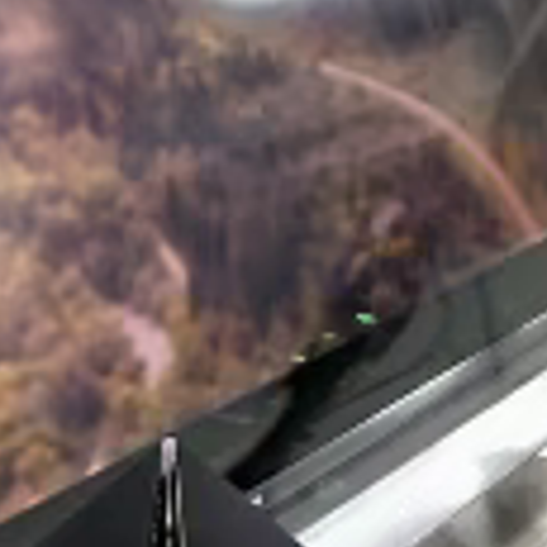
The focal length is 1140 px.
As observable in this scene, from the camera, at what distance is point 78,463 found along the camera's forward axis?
17.07 inches

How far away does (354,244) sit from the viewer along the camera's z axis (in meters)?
0.56

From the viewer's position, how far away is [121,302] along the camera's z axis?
1.482 ft

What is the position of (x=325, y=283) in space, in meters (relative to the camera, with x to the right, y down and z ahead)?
(0.024, 0.005, 0.540)

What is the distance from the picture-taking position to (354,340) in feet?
1.81

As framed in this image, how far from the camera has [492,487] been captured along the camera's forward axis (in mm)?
632

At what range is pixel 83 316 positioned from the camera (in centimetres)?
43.7

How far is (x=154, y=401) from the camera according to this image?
1.515ft

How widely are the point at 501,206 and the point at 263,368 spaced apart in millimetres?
200

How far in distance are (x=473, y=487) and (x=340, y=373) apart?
125 mm

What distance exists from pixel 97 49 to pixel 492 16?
0.27 meters

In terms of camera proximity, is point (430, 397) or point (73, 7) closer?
point (73, 7)

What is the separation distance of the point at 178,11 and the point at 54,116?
0.271 feet

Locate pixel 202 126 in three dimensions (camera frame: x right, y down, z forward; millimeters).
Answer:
(-30, -62, 480)

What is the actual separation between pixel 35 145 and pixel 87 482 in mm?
131

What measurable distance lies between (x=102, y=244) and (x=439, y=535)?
26.4cm

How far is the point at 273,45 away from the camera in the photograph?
515 millimetres

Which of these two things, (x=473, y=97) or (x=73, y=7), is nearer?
(x=73, y=7)

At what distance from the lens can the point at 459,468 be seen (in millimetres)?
611

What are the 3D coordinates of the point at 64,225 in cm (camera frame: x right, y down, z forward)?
(-7.9, -1.8, 42.7)
